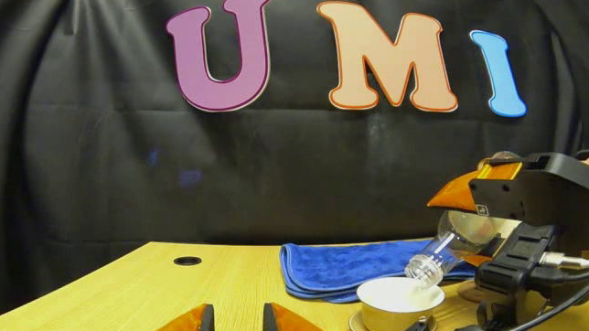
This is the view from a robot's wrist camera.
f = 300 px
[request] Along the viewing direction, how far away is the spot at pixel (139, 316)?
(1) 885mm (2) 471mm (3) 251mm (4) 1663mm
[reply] 3
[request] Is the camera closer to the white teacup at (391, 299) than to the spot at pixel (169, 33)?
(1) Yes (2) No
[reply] 1
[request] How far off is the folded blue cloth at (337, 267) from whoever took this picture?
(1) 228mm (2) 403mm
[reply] 2
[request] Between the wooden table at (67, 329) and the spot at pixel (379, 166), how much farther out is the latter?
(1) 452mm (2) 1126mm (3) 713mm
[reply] 1
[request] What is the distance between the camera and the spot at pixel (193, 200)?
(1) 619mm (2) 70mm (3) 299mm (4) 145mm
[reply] 1
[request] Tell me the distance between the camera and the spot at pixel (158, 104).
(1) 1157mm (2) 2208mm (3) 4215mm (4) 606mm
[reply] 4
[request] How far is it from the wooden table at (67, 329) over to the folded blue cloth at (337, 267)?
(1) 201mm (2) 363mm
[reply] 2
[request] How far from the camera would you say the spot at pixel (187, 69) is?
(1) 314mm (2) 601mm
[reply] 2
